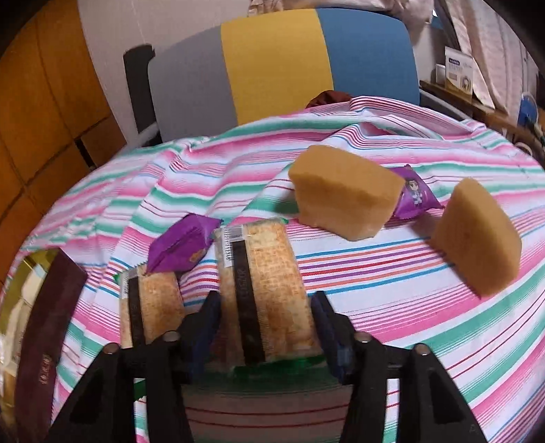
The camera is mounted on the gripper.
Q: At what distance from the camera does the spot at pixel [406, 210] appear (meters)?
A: about 0.145 meters
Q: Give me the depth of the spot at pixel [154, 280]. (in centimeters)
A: about 12.8 centimeters
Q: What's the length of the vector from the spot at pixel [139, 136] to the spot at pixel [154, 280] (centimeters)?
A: about 84.6 centimeters
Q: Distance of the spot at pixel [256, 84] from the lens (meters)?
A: about 0.666 meters
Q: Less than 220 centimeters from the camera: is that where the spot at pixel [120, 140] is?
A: yes
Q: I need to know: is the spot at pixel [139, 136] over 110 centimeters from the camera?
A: no
